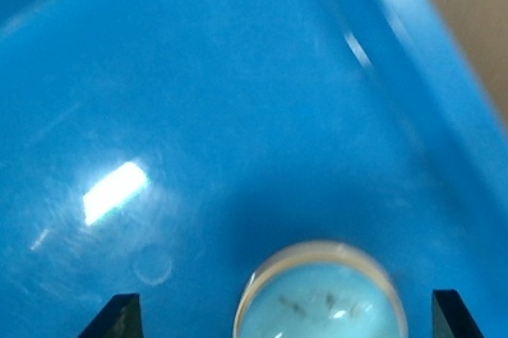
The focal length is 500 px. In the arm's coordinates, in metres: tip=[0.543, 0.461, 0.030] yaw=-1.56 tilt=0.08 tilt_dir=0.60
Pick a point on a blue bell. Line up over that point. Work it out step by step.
Blue bell: pixel (319, 332)
Going straight down, the gripper lands at: (286, 301)
Gap right in the image ~ 0.011 m
Gap up in the image ~ -0.007 m
Image right, in the arm's axes = (cos(yaw), sin(yaw)) = (cos(-1.56), sin(-1.56)) = (0.011, -1.000)
Image up, in the arm's axes = (-sin(yaw), cos(yaw)) = (1.000, 0.011)
Move = gap right * image right + gap up * image up = 0.011 * (0.011, -1.000) + (-0.007) * (1.000, 0.011) = (-0.007, -0.011) m
Goal = tip + move = (0.543, 0.461) + (-0.007, -0.011) = (0.536, 0.450) m
Length of the move = sqrt((-0.007)**2 + (-0.011)**2) = 0.013 m
Already lined up (within 0.02 m)? 0.013 < 0.02, so yes
